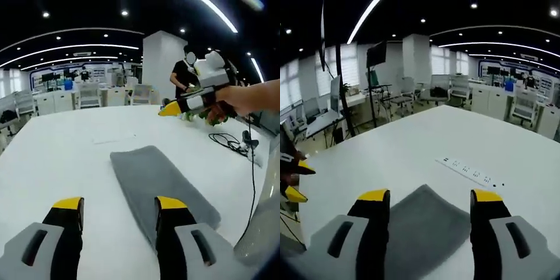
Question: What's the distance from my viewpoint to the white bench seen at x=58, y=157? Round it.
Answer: 0.4 m

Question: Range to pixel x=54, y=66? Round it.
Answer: 4.4 m

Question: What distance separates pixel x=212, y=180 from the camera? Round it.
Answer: 0.4 m

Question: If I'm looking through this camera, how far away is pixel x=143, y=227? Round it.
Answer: 0.2 m

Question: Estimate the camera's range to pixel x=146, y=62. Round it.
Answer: 3.4 m

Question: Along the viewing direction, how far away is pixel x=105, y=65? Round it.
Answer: 5.2 m

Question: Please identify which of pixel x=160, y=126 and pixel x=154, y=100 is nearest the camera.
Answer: pixel x=160, y=126

